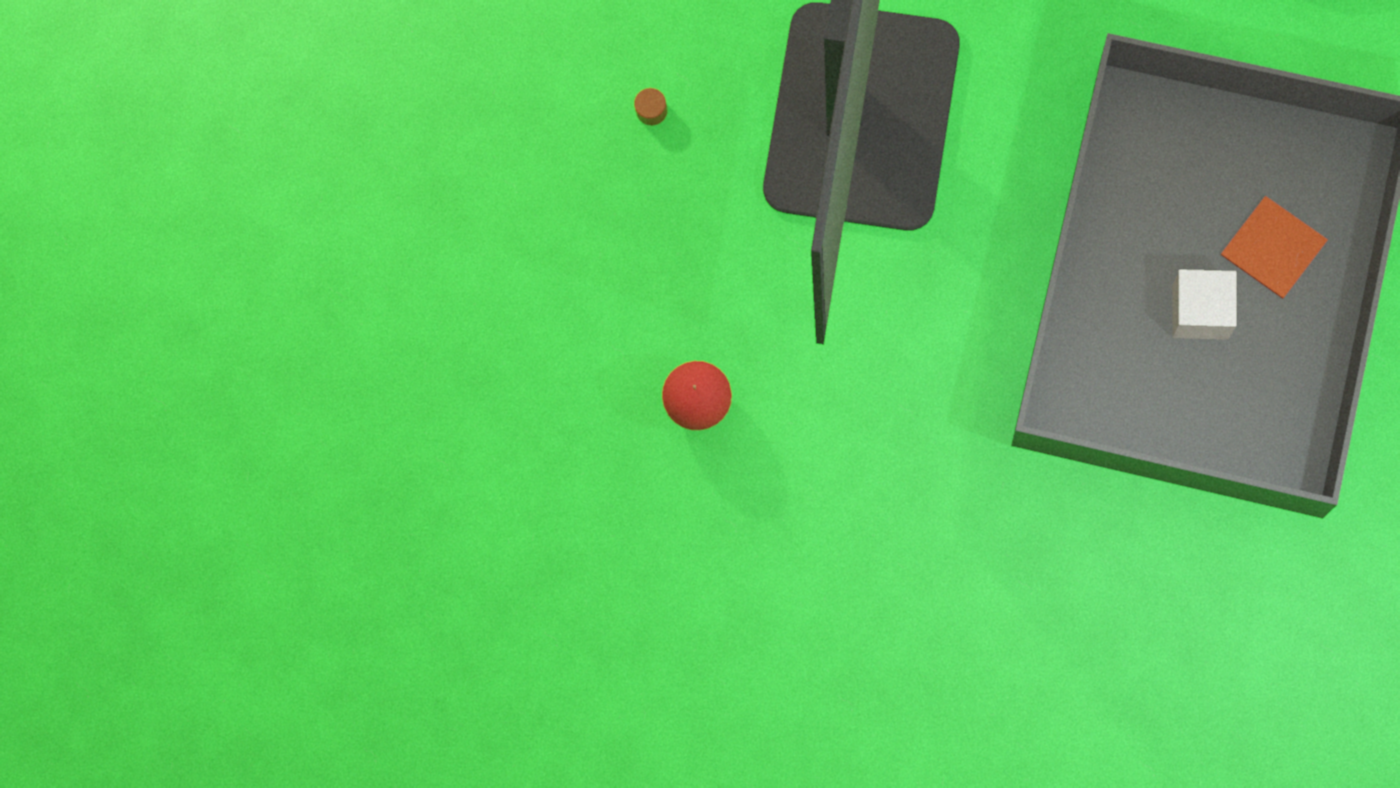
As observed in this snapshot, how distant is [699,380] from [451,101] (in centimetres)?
39.8

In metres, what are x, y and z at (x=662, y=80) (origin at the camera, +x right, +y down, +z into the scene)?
(-0.037, -0.312, 2.553)

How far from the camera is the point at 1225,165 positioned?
98.34 inches

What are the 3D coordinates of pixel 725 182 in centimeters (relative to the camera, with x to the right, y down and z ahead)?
(2.5, -20.8, 252.6)

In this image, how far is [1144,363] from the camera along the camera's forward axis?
96.84 inches

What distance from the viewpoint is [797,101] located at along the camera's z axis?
2.530m

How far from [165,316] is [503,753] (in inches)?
21.62

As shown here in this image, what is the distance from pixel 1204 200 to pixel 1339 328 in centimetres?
17.8

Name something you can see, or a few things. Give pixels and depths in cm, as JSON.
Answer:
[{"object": "monitor", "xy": [885, 129], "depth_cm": 251.8}, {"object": "cylinder", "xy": [650, 106], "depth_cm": 252.2}]

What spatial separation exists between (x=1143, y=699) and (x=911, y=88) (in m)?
0.635

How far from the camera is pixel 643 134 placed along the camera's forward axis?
100.08 inches

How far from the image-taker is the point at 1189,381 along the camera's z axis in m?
2.453

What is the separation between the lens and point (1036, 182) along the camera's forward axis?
250.8 cm

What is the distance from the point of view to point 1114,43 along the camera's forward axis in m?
2.466

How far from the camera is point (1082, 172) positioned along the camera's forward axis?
8.217 ft
